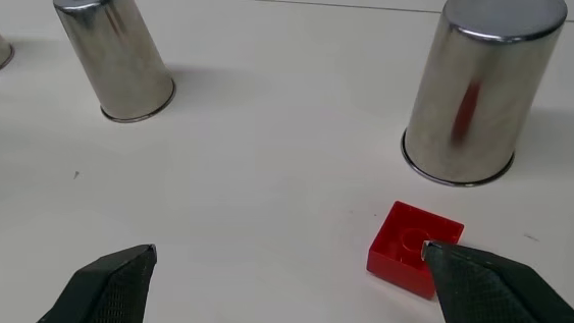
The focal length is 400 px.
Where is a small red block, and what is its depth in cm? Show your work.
Pixel: (396, 261)
Endpoints: (395, 284), (428, 212)
Apparent span = √((428 - 395)² + (284 - 212)²) = 79 px
Actual span ≈ 3.6 cm
Distance = focal length × actual span / apparent span = 400 × 3.6 / 79 = 18.2 cm
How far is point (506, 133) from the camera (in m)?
0.19
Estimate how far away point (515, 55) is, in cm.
16.4
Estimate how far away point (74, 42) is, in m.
0.25
